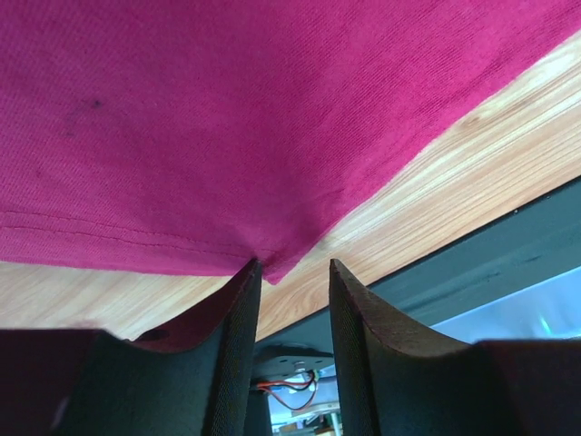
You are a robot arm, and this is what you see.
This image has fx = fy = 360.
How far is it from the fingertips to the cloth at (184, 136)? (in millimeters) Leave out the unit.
79

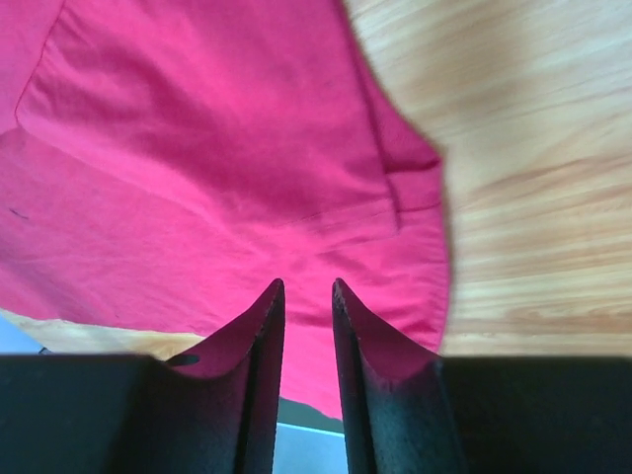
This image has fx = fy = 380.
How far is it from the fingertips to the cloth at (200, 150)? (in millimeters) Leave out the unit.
101

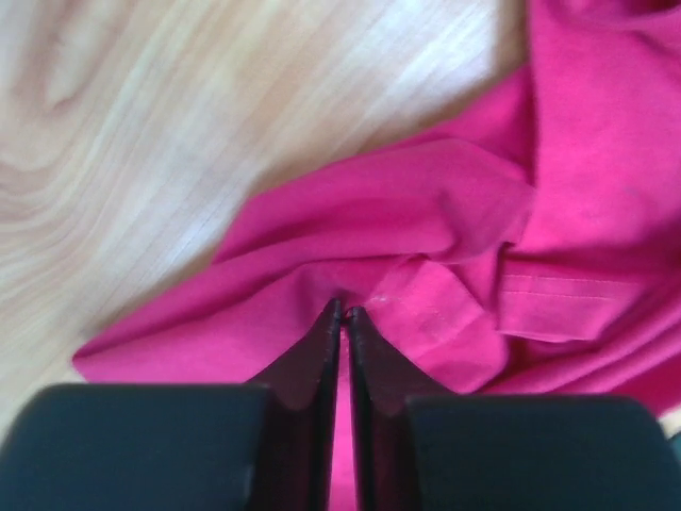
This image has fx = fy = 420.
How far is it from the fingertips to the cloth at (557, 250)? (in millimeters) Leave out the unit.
85

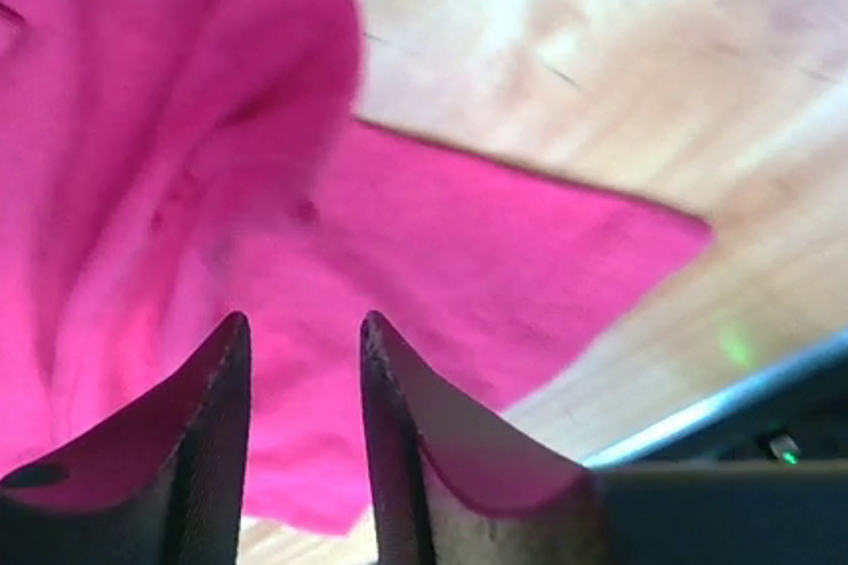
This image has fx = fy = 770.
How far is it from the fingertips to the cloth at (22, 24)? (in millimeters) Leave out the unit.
81

